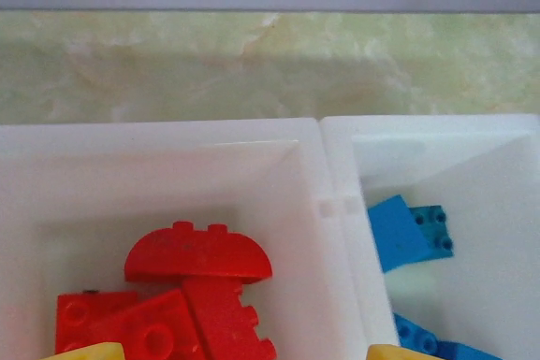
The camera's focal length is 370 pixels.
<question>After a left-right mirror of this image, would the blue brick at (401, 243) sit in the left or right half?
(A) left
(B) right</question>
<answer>(A) left</answer>
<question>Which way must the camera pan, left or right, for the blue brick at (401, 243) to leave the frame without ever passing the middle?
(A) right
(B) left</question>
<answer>(B) left</answer>
